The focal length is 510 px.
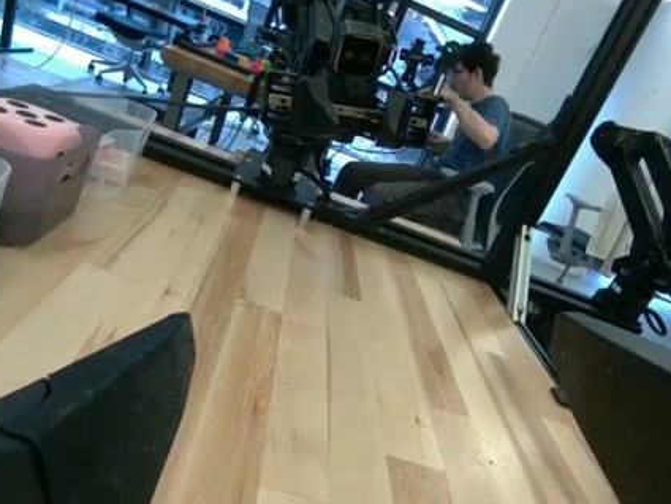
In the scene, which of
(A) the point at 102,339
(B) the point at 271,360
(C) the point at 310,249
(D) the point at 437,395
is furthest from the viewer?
(C) the point at 310,249

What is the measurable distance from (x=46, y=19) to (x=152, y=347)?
504.5cm

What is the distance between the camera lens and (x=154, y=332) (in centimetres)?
9.4

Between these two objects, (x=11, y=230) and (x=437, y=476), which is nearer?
(x=437, y=476)

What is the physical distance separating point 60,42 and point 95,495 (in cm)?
501.6

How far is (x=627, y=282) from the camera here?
82.8cm

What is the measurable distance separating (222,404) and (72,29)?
475.7cm

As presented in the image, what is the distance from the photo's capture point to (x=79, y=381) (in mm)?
73

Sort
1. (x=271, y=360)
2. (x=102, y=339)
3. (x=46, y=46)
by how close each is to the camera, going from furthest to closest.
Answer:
(x=46, y=46)
(x=271, y=360)
(x=102, y=339)

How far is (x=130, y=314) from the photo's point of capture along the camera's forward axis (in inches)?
15.51

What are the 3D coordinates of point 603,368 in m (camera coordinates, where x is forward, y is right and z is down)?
(0.090, 0.048, 0.021)

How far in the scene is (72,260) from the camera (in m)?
0.426

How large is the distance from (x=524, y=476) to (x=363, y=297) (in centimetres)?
25.2

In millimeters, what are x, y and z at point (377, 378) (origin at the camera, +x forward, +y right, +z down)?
(449, 37, 110)

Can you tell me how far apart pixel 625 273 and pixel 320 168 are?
52.6cm

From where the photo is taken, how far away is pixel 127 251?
474mm

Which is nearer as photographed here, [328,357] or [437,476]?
[437,476]

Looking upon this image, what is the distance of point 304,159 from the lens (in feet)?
2.428

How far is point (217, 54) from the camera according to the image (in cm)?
201.8

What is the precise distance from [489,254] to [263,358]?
0.504 meters

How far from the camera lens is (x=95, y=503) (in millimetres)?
70

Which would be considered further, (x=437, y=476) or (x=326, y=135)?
(x=326, y=135)

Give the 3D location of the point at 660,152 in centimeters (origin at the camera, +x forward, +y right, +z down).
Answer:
(73.9, 47.3, -14.4)
